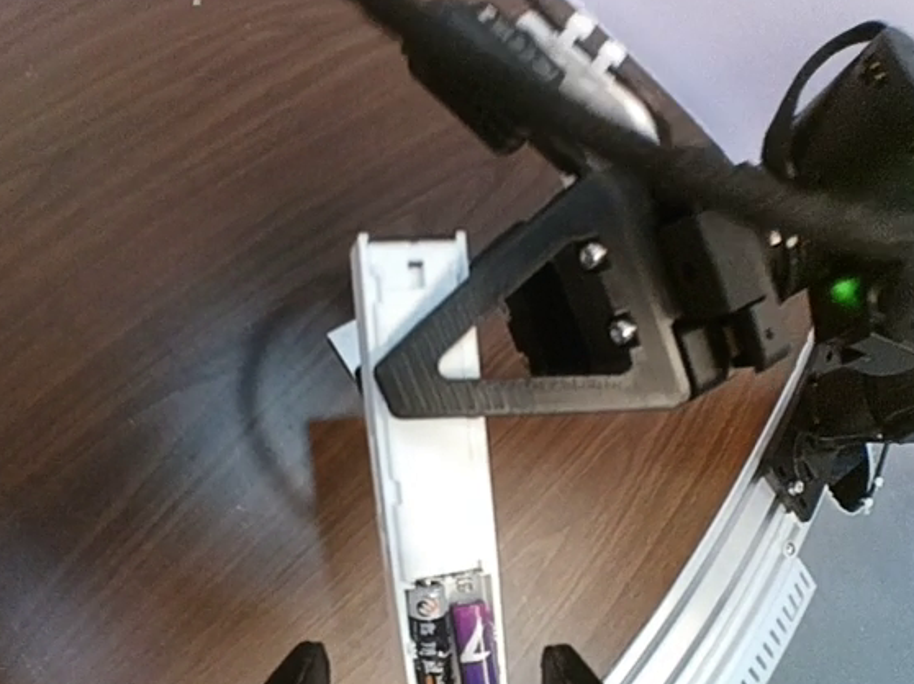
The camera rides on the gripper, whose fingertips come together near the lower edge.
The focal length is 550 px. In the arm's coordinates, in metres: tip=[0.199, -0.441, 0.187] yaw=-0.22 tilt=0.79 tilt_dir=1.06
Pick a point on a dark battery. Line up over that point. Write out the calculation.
Dark battery: at (426, 601)
Going straight down, the gripper lands at: (332, 602)
Offset right in the picture ≈ 0.011 m
Offset up in the picture ≈ 0.011 m
Picture right, in the arm's axes = (cos(yaw), sin(yaw)) = (cos(-0.22), sin(-0.22)) = (0.976, -0.218)
Picture up, in the arm's axes = (-sin(yaw), cos(yaw)) = (0.218, 0.976)
Move = offset right × picture right + offset up × picture up = 0.011 × (0.976, -0.218) + 0.011 × (0.218, 0.976) = (0.013, 0.008) m
Target = tip + move = (0.199, -0.441) + (0.013, 0.008) = (0.212, -0.433) m
Length of the move = √(0.013² + 0.008²) = 0.015 m
Lined up already (within 0.02 m)? 0.015 < 0.02, so yes
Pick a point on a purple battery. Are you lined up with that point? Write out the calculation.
Purple battery: at (474, 625)
Going straight down, the gripper lands at: (332, 602)
Offset right in the picture ≈ 0.024 m
Offset up in the picture ≈ 0.003 m
Picture right, in the arm's axes = (cos(yaw), sin(yaw)) = (cos(-0.22), sin(-0.22)) = (0.976, -0.218)
Picture up, in the arm's axes = (-sin(yaw), cos(yaw)) = (0.218, 0.976)
Move = offset right × picture right + offset up × picture up = 0.024 × (0.976, -0.218) + 0.003 × (0.218, 0.976) = (0.024, -0.002) m
Target = tip + move = (0.199, -0.441) + (0.024, -0.002) = (0.223, -0.443) m
Length of the move = √(0.024² + (-0.002)²) = 0.024 m
Lined up (within 0.02 m)? 0.024 ≥ 0.02, so no
